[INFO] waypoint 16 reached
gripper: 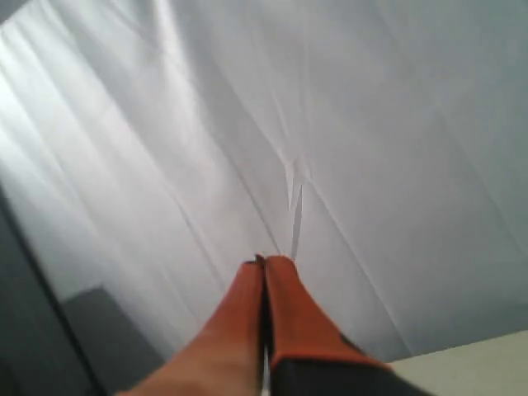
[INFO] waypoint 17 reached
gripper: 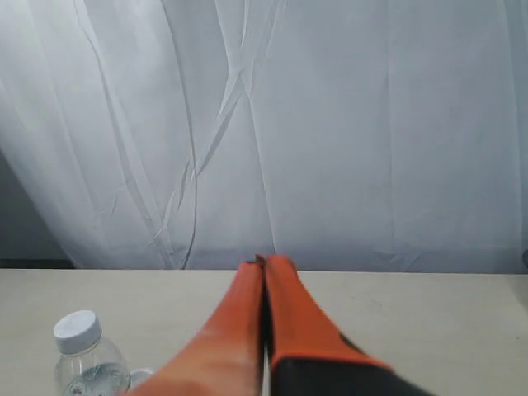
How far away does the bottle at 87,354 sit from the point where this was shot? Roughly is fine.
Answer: 387mm
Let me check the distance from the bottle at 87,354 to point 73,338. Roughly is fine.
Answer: 24mm
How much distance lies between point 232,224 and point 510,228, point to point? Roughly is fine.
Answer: 526mm
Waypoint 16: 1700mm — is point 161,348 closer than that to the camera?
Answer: yes
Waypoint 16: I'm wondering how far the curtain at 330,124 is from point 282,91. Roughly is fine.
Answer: 102mm
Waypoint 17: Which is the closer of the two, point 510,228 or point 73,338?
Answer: point 73,338
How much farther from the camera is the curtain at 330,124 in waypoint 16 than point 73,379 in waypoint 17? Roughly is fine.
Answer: 316mm
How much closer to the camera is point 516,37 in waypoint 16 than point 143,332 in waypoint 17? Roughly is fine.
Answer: 130mm
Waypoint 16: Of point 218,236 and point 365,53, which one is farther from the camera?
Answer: point 218,236
